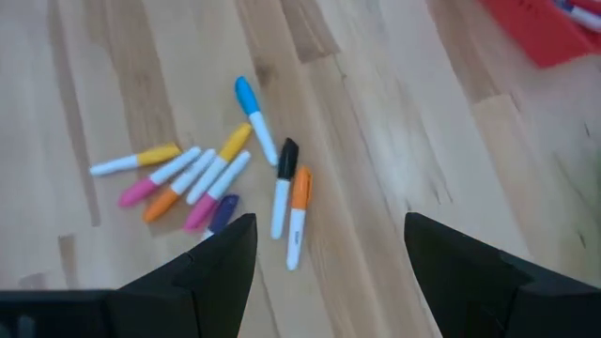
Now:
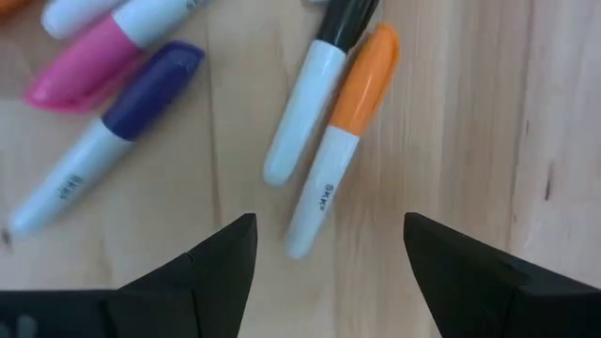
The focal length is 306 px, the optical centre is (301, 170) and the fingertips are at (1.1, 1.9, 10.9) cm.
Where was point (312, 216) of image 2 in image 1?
[294, 247]
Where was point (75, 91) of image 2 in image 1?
[198, 221]
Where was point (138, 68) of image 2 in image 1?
[217, 207]
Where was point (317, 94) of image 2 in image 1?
[283, 198]
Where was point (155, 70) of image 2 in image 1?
[223, 206]
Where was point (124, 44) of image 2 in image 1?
[211, 200]
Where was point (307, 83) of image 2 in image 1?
[278, 195]
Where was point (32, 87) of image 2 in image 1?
[184, 223]
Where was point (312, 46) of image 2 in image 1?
[276, 181]
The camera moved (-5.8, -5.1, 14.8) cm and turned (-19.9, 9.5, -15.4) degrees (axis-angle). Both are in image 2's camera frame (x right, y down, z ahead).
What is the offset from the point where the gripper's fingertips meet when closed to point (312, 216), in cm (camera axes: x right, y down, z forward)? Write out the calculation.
Match in image 1: (294, 247)
Lens distortion: small
Without the rotation = (294, 247) rotated by (19.9, -9.5, 15.4) degrees = (237, 129)
Shift in y = 129 − 216 = -87 px
Pixels from centre = 129 − 170 = -41 px
Depth = (focal length × move down − pixels from centre × move ahead) / shift = (306 × (-5.1) − (-41) × 14.8) / (-87) = (-1560.6 − (-606.8)) / (-87) = -953.8 / (-87) = 11.0 cm
Right of the camera = (x − centre x) × depth / focal length = (312 − 301) × 11.0 / 306 = 0.4 cm
Down from the camera = (y − centre y) × depth / focal length = (216 − 170) × 11.0 / 306 = 1.7 cm
From the fingertips = (right, down, depth) − fingertips = (0.4, 1.7, 11.0) − (1.1, 1.9, 10.9) = (-0.7, -0.2, 0.1) cm
Between the fingers? yes
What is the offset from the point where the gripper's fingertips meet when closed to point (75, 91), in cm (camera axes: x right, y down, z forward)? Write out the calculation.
Match in image 1: (198, 221)
Lens distortion: small
Without the rotation = (198, 221) rotated by (19.9, -9.5, 15.4) degrees = (139, 75)
Shift in x = 139 − 75 = 64 px
Pixels from centre = 139 − 301 = -162 px
Depth = (focal length × move right − pixels from centre × move ahead) / shift = (306 × (-5.8) − (-162) × 14.8) / 64 = (-1774.8 − (-2397.6)) / 64 = 622.8 / 64 = 9.7 cm
Right of the camera = (x − centre x) × depth / focal length = (75 − 301) × 9.7 / 306 = -7.2 cm
Down from the camera = (y − centre y) × depth / focal length = (91 − 170) × 9.7 / 306 = -2.5 cm
From the fingertips = (right, down, depth) − fingertips = (-7.2, -2.5, 9.7) − (1.1, 1.9, 10.9) = (-8.3, -4.4, -1.2) cm
Between the fingers? no
